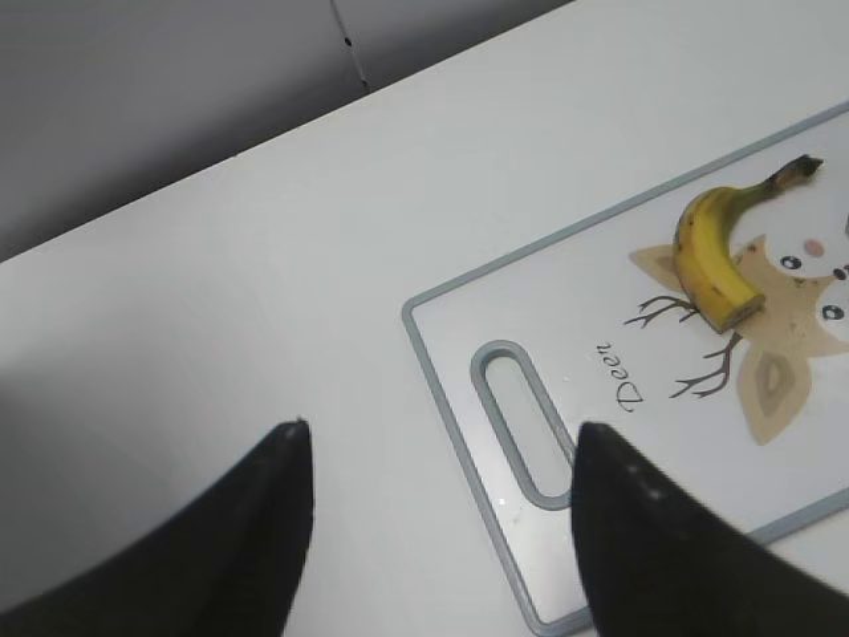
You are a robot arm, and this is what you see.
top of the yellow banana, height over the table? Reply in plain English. Its top is 0.03 meters up.
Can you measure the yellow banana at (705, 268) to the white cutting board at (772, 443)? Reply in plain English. Just about 0.11 meters.
